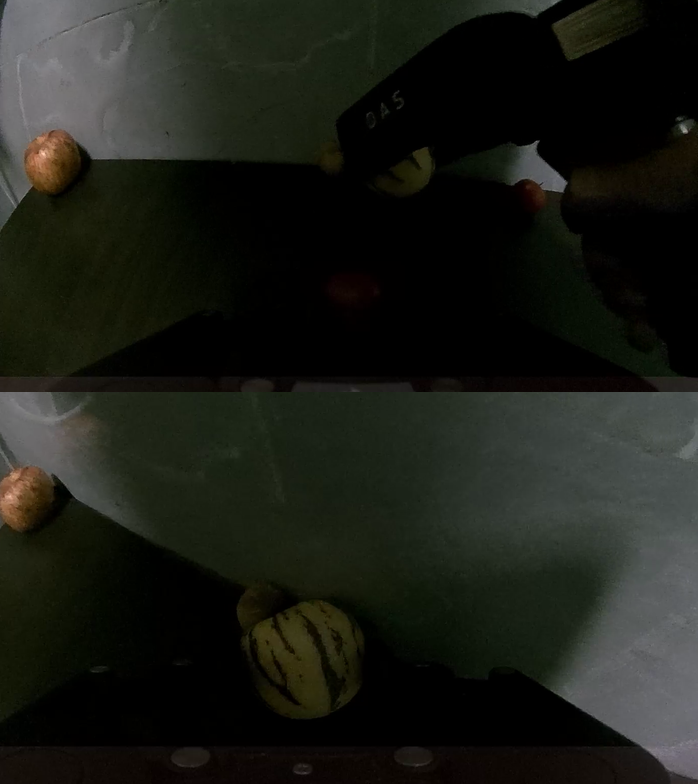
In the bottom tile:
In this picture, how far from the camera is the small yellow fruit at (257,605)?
roughly 7.3 inches

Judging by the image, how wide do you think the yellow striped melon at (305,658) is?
roughly 1.7 inches

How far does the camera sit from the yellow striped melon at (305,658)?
roughly 4.9 inches

